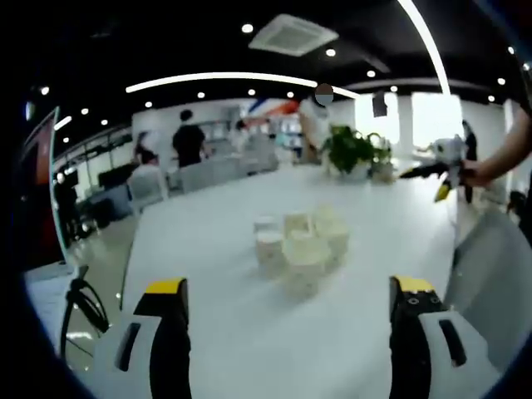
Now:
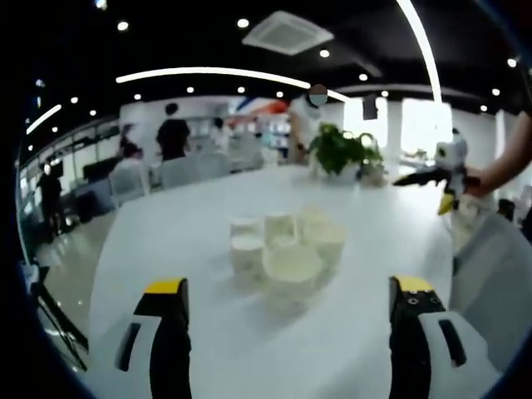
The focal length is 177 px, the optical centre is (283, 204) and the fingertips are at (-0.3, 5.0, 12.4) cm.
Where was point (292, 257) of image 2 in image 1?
[306, 247]
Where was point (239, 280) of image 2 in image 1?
[262, 269]
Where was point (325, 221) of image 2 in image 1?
[338, 218]
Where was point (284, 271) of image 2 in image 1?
[300, 258]
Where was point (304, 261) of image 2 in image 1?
[316, 250]
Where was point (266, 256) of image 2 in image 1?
[285, 246]
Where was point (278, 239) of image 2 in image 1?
[295, 233]
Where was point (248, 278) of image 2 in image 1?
[270, 266]
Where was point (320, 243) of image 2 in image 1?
[330, 235]
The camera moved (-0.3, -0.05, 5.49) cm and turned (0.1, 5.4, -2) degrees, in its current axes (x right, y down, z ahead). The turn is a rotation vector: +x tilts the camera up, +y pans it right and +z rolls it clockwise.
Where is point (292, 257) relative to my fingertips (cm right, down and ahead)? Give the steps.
In image 1: (306, 247)
Lens distortion: small
Corrected for the turn = (306, 247) rotated by (-0.1, -5.4, 2) degrees = (288, 247)
Parallax in y = 247 - 257 = -10 px
Pixels from centre = 247 - 204 = 43 px
Depth = (focal length · move down - pixels from centre · move ahead) / parallax = (177 · (-0.05) - 43 · 5.49) / (-10) = (-8.85 - 236.07) / (-10) = -244.92 / (-10) = 24.5 cm
Right of the camera ≈ 1.3 cm
Down from the camera ≈ 7.6 cm
From the fingertips = (right, down, depth) - fingertips = (1.3, 7.6, 24.5) - (-0.3, 5.0, 12.4) = (1.6, 2.6, 12.1) cm
Between the fingers? no
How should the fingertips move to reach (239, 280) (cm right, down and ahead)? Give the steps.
In image 1: (262, 269)
Lens distortion: too large to triangulate
Estimated depth ≈ 26.2 cm
Right of the camera ≈ -7.1 cm
Down from the camera ≈ 12.4 cm
From the fingertips = (right, down, depth) - fingertips = (-7.1, 12.4, 26.2) - (-0.3, 5.0, 12.4) = (-6.8, 7.4, 13.8) cm
Between the fingers? no
